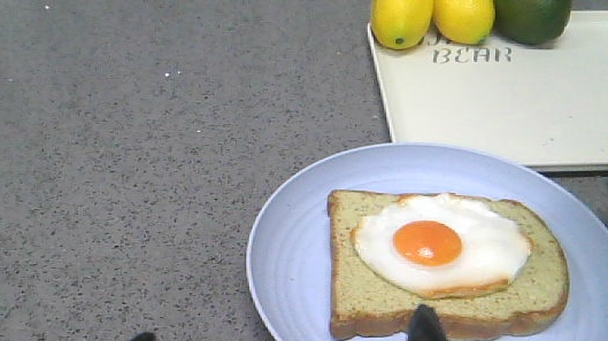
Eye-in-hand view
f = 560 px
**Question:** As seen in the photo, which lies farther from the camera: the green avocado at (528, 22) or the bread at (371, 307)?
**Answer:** green avocado

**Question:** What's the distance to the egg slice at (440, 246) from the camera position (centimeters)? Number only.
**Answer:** 34.0

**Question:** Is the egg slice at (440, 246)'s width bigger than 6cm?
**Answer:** yes

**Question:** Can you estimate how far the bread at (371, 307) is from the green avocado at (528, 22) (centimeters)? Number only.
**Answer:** 38.4

